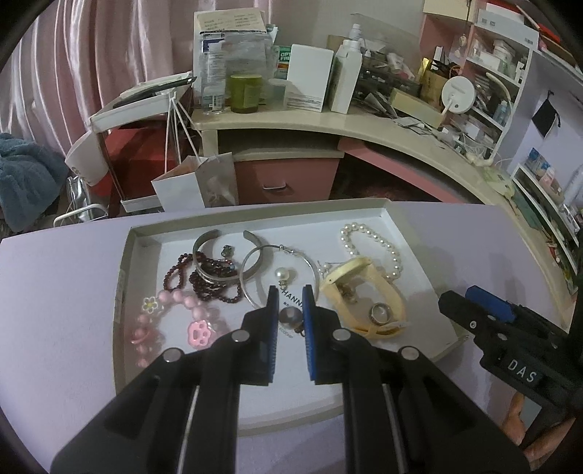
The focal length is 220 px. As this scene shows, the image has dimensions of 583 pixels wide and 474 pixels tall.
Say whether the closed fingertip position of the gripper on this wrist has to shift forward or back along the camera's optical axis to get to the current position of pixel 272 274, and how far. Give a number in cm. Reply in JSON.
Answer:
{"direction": "forward", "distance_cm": 7.3}

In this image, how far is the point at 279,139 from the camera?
573 millimetres

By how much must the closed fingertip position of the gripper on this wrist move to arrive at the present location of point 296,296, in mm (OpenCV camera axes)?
(6, 16, 61)

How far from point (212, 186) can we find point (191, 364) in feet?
1.60

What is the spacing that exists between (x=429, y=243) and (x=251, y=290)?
0.753 ft

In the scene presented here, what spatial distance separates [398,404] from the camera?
0.05m

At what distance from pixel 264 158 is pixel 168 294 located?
454 millimetres

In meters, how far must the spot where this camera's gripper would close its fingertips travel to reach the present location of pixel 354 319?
0.07

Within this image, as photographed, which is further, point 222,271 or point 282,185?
point 282,185

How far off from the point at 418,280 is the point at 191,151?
53.0 cm

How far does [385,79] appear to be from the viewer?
0.65 metres

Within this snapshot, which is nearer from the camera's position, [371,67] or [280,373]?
[280,373]

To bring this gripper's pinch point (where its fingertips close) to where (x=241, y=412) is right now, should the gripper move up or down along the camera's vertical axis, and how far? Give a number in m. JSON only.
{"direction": "down", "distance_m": 0.092}

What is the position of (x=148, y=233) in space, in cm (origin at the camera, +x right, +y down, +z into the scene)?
(-14.5, -0.4, 19.6)

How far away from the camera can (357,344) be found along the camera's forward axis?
71 mm

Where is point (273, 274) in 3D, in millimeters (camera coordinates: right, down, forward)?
(-16, 33, 204)

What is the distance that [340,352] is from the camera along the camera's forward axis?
0.07m

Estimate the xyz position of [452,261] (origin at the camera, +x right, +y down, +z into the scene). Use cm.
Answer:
(21.6, 3.1, 24.1)

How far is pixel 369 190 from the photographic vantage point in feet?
2.93

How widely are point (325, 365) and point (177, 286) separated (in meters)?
0.16

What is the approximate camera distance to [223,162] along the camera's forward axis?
480mm

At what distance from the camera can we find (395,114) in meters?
0.63

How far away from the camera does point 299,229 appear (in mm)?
240

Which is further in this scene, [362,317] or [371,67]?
[371,67]

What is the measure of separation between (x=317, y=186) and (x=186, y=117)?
432 millimetres

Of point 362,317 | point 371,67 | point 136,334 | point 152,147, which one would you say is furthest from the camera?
point 371,67

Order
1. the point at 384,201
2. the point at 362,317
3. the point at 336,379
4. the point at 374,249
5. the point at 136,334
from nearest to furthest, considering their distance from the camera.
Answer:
the point at 336,379, the point at 136,334, the point at 362,317, the point at 374,249, the point at 384,201
